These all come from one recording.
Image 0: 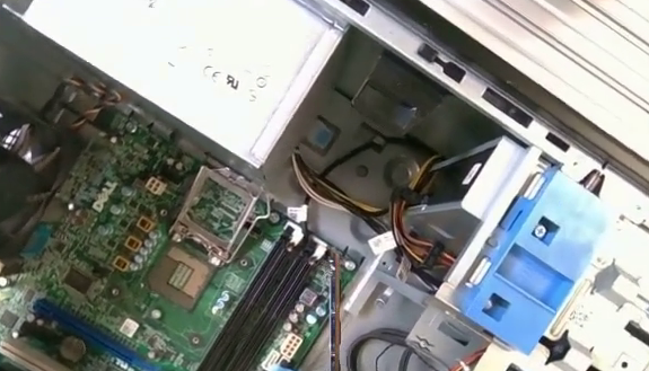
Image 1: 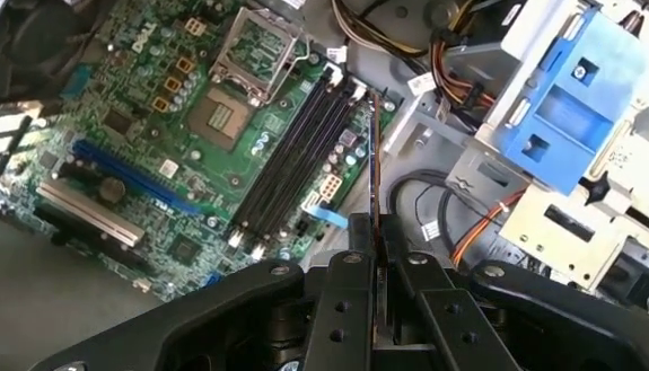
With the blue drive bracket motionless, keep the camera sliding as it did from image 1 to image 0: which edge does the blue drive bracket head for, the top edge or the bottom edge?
the bottom edge
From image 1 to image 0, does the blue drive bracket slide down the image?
yes
